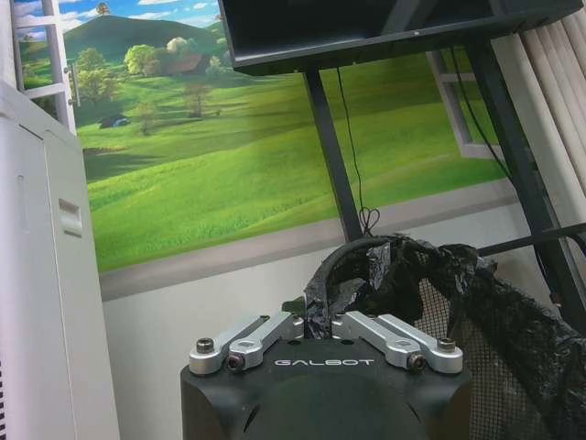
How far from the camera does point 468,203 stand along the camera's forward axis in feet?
3.634

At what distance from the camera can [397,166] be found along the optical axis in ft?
3.691

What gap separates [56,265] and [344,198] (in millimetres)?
661

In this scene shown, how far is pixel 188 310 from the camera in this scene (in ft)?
3.411

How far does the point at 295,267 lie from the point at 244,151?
1.287 feet

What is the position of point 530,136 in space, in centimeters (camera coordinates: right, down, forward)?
(72.1, -27.7, 108.4)

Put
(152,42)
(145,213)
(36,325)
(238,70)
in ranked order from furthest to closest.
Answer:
1. (152,42)
2. (145,213)
3. (238,70)
4. (36,325)

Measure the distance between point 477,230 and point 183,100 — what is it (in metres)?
1.006

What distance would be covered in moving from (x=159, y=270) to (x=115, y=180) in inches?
12.47

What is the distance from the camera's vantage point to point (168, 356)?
1.017 metres

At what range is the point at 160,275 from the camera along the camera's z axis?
105.6cm

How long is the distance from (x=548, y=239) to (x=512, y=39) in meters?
0.649

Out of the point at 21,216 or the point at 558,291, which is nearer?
the point at 21,216

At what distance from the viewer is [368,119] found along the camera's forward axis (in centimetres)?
115.1

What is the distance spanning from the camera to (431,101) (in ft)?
3.822

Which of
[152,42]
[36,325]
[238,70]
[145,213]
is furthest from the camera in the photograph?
[152,42]

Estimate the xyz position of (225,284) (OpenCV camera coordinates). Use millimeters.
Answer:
(-196, 167, 1054)

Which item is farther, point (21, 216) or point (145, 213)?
point (145, 213)

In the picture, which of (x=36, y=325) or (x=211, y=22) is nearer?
(x=36, y=325)

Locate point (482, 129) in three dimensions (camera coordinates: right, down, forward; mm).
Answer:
(606, -311, 1142)

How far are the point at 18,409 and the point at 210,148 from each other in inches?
31.61

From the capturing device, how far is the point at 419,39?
943 millimetres

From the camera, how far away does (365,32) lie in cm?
92.1
